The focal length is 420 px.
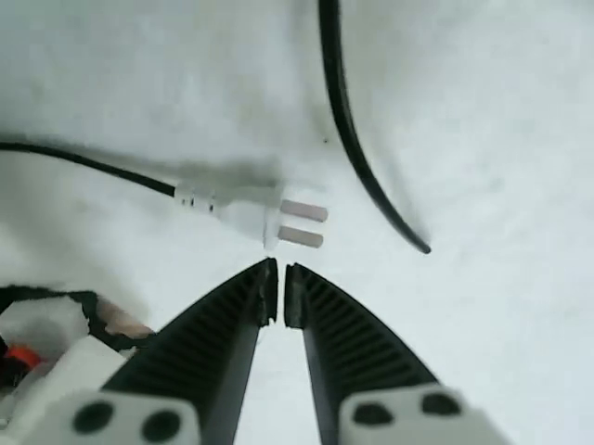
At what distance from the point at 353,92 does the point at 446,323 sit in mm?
102

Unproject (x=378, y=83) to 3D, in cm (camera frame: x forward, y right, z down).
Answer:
(11.7, 2.4, -3.7)

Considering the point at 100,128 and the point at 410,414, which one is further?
the point at 100,128

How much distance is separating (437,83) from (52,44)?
0.116 m

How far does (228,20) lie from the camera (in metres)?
0.115

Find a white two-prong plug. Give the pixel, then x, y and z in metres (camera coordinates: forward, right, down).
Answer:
(242, 209), at (0.152, -0.018, -0.002)

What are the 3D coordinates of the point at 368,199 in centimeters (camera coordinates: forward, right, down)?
(14.1, 2.5, -0.6)

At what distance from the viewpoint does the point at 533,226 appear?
0.133 meters

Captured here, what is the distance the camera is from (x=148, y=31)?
12.2 cm

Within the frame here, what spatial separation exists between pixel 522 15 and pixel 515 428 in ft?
0.616

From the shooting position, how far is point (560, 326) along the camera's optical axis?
6.13 inches

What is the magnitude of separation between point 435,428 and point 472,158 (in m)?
0.080

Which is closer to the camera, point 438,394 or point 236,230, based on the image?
point 438,394

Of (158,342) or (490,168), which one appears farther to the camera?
(490,168)

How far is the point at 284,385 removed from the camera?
225 mm

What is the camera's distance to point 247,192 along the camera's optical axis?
15.0cm

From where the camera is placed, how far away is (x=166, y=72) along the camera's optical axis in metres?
0.129

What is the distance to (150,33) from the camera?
0.401 feet
